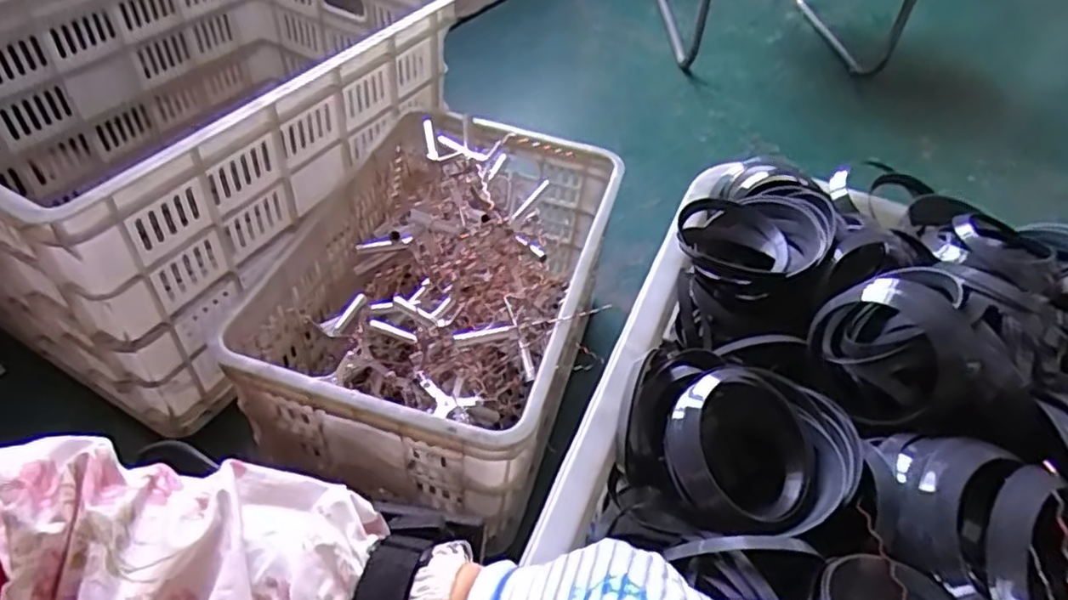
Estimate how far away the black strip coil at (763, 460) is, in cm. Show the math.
Edges: (663, 450), (862, 450)
Actual size ≈ 14.8 cm
Apparent size = 862 − 663 = 199 px
Focal length ≈ 650 px
Distance = focal length × actual size ÷ apparent size = 650 × 14.8 ÷ 199 = 48.3 cm
